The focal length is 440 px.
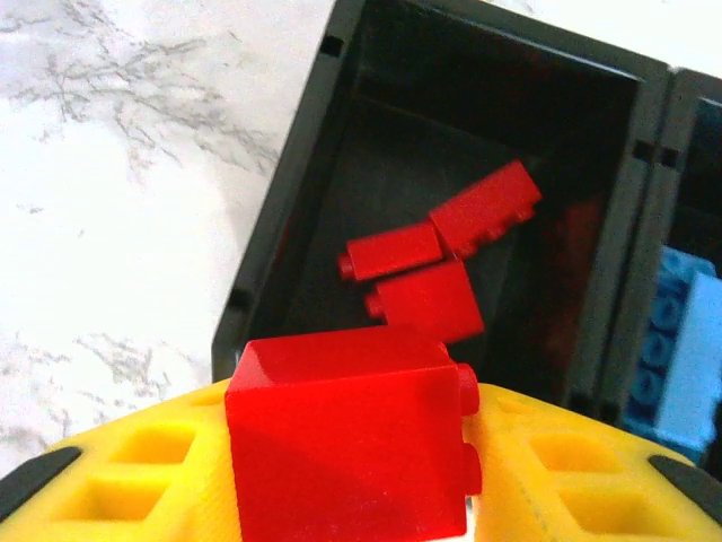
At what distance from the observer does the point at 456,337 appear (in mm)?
184

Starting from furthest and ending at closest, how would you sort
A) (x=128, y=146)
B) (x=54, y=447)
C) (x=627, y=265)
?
1. (x=128, y=146)
2. (x=627, y=265)
3. (x=54, y=447)

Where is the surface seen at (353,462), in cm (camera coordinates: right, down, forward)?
(-0.1, 3.1, 7.0)

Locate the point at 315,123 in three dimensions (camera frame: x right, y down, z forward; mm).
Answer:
(-14, -47, 144)

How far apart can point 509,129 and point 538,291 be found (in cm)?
8.1

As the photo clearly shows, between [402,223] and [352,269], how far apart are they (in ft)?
0.155

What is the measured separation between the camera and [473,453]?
0.240 feet

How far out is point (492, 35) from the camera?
15.5 centimetres

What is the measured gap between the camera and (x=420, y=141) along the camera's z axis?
225mm

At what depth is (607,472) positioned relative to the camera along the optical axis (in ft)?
0.197

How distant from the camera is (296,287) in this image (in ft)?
0.693

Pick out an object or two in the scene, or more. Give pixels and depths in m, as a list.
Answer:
- red brick [344,435]: 0.069 m

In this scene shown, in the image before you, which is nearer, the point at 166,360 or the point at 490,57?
the point at 490,57

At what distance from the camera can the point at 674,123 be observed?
0.152m

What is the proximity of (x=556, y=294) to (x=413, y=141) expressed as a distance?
105 millimetres

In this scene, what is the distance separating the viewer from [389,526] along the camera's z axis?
0.238 ft

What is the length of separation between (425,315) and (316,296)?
0.188 feet

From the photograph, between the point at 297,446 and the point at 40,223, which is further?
the point at 40,223
